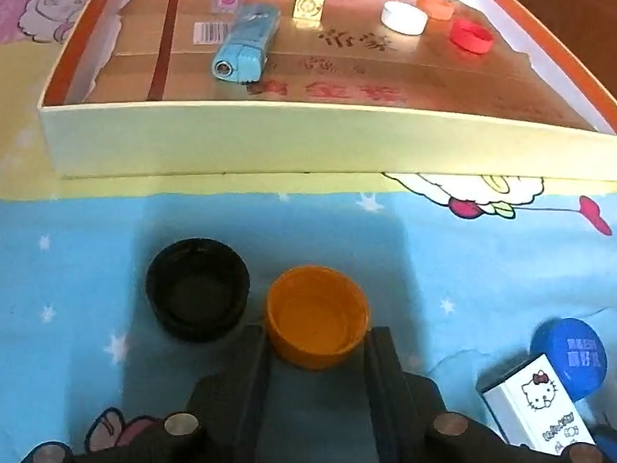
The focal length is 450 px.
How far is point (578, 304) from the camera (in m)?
0.16
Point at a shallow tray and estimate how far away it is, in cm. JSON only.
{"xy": [329, 149], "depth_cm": 16.6}
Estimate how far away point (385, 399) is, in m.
0.09
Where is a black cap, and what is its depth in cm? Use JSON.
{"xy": [199, 288], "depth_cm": 12.8}
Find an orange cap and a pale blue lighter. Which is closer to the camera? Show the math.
Orange cap: pixel (318, 316), depth: about 12.7 cm
Pale blue lighter: pixel (246, 53), depth: about 18.5 cm
Depths: 12.7 < 18.5
Answer: orange cap
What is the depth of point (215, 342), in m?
0.12
